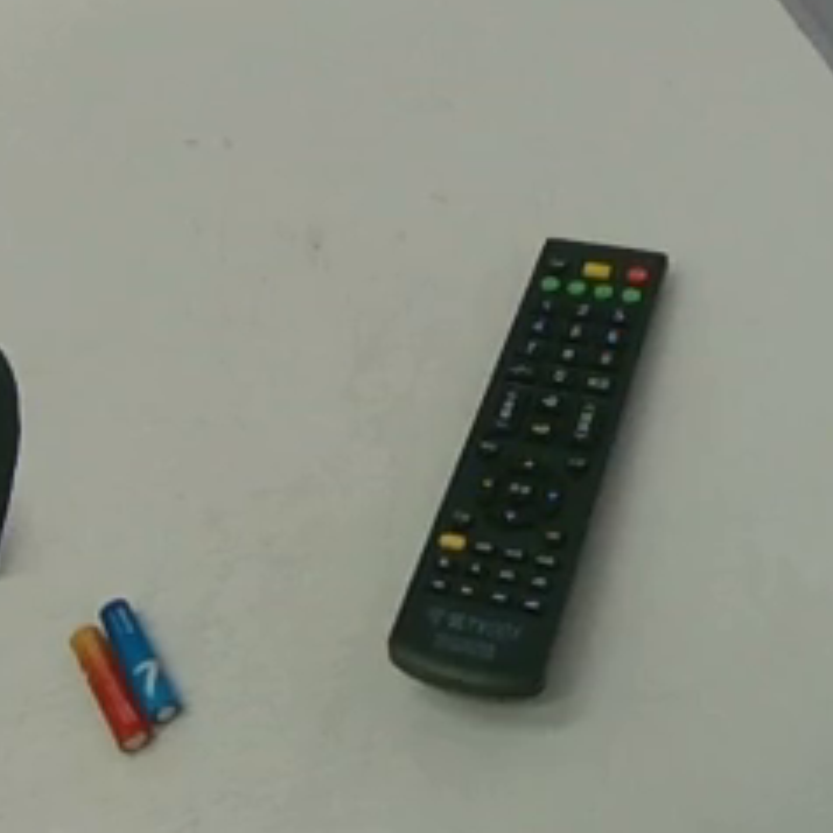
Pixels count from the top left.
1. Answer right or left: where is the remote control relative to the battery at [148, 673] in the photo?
right
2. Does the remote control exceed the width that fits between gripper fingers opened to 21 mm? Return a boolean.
true
